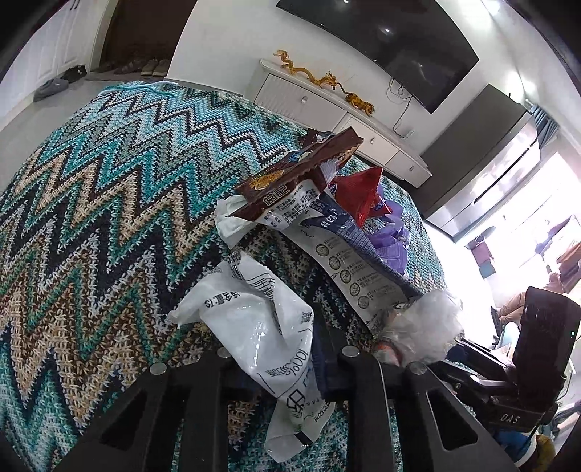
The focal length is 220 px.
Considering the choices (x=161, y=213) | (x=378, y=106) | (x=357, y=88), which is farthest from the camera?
(x=378, y=106)

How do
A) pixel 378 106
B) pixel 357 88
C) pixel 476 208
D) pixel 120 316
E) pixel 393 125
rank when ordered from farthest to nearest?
pixel 476 208 > pixel 393 125 > pixel 378 106 > pixel 357 88 > pixel 120 316

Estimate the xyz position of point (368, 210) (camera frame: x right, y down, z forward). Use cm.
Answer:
(7.4, -3.8, 19.2)

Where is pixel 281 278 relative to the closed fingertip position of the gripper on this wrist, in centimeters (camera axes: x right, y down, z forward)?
(-0.4, -1.7, 2.7)

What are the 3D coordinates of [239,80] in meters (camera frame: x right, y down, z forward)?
(-0.326, -1.191, 1.182)

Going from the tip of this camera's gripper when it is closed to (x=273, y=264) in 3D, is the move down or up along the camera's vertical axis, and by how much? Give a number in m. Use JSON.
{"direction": "up", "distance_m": 0.027}

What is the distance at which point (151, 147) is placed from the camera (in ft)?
0.52

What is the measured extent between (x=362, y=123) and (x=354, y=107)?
0.14m

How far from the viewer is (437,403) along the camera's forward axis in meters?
0.05

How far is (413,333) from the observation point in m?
0.13

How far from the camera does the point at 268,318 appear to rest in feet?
0.29

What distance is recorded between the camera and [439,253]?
1740mm

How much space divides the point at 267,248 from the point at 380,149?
69.74 inches

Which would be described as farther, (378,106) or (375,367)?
(378,106)

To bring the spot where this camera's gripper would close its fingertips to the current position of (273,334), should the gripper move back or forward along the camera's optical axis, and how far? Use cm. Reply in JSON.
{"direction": "back", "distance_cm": 4.5}

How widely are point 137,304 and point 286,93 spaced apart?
139.8 centimetres

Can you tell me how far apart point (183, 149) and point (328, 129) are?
1457 millimetres

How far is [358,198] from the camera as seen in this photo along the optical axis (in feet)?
0.64

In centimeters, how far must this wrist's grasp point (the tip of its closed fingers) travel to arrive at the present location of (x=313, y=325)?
3.9

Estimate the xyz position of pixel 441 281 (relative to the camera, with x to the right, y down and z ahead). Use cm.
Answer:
(25.2, 4.6, 29.9)

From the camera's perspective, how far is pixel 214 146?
199 mm

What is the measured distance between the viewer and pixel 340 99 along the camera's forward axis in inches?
48.36

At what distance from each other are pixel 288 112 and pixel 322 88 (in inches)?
12.54

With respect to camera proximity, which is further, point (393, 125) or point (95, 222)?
point (393, 125)

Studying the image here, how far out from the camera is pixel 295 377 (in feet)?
0.25

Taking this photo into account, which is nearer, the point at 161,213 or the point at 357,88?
the point at 161,213

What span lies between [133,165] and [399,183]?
2.42 meters
